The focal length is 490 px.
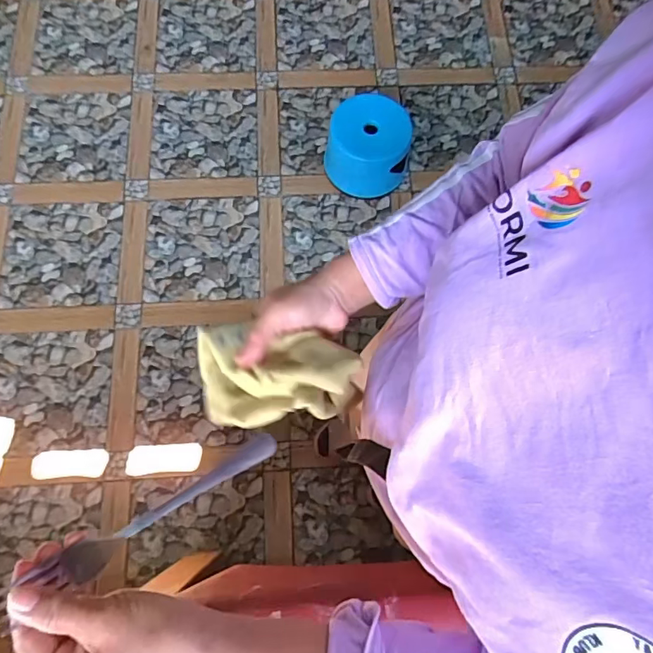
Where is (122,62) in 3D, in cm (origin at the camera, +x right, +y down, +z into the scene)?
(-68.7, -88.7, 165.0)

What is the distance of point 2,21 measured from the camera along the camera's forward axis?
5.504 ft

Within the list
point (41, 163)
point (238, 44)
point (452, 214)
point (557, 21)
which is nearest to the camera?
point (452, 214)

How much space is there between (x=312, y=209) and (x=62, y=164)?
783mm

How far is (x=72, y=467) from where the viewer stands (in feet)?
4.078

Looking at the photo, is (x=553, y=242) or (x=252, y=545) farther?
(x=252, y=545)

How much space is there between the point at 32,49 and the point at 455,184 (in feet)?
6.103

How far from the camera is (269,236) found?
1470mm

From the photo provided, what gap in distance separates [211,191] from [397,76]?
2.607 feet

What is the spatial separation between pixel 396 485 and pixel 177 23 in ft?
6.277

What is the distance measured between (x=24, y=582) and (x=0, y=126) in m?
1.716

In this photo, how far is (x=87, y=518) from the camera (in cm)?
120.5

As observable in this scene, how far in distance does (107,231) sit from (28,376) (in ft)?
1.508

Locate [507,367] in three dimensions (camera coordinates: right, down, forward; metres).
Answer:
(0.097, 0.022, 0.264)

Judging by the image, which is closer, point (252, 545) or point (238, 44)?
point (252, 545)

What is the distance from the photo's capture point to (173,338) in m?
1.358

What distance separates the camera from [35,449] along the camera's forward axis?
1.252 m

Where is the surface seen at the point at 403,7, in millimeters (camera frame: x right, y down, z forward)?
(294, -1222, 1878)

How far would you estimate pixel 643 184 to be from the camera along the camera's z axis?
0.720 ft

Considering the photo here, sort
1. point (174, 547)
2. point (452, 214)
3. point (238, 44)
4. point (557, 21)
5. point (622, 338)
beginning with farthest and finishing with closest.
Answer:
point (557, 21) > point (238, 44) > point (174, 547) > point (452, 214) > point (622, 338)

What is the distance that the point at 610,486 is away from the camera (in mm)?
218

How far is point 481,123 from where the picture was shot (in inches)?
67.17

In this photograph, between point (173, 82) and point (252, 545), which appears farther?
point (173, 82)
